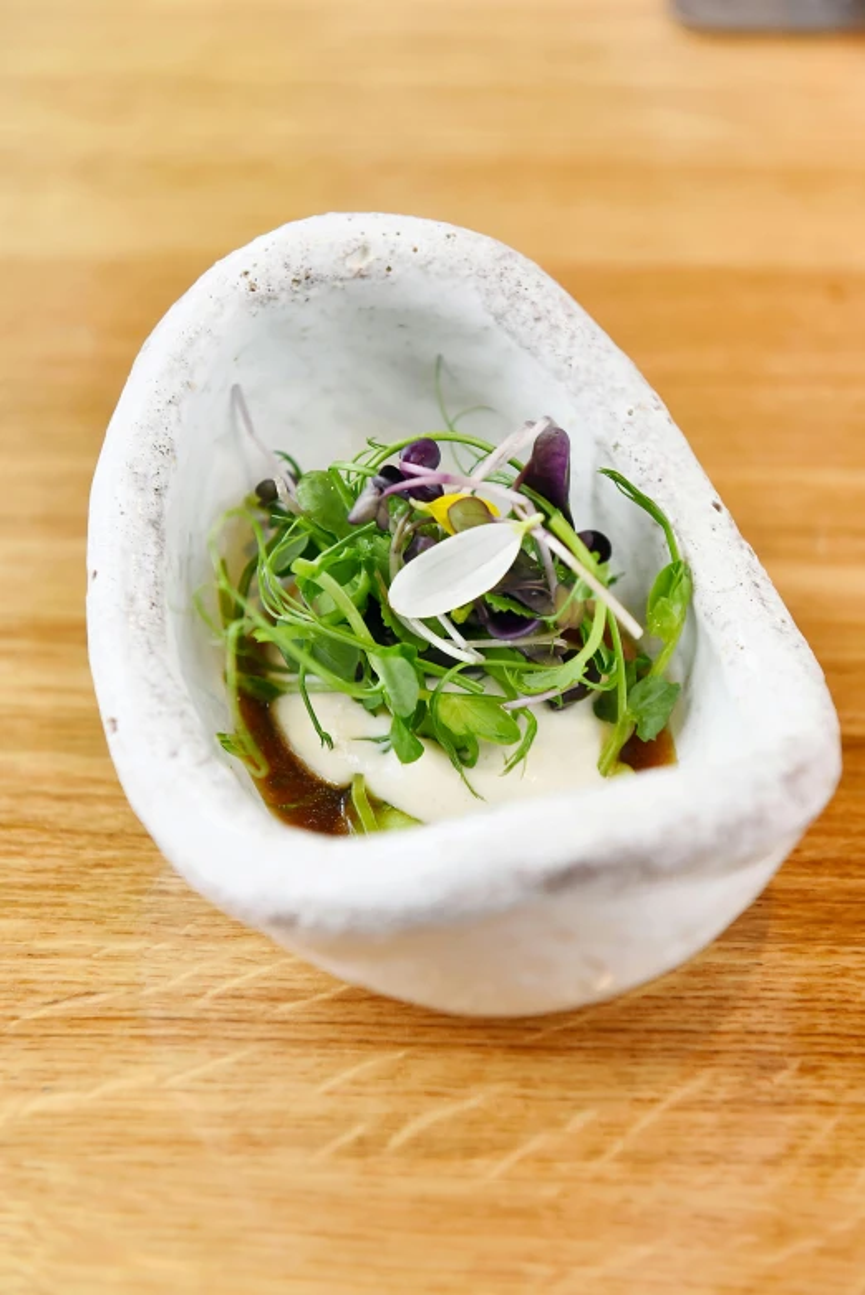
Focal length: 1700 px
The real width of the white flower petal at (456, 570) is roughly 1 cm.
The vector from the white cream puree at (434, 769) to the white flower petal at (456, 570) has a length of 4 cm.
